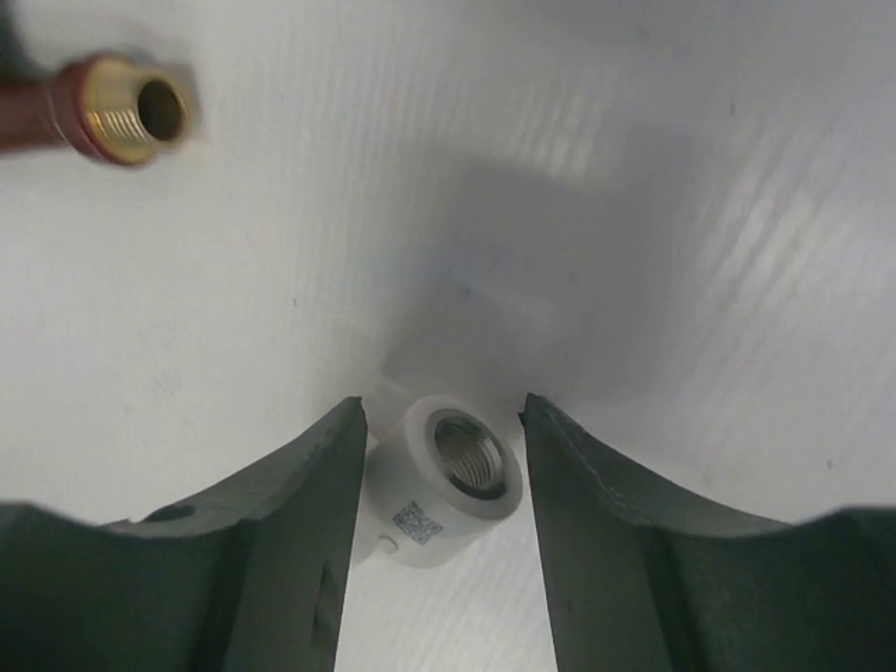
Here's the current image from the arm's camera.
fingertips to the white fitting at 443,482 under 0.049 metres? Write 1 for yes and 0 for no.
1
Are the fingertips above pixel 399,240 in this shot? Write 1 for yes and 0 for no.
0
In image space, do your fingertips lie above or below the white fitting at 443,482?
above
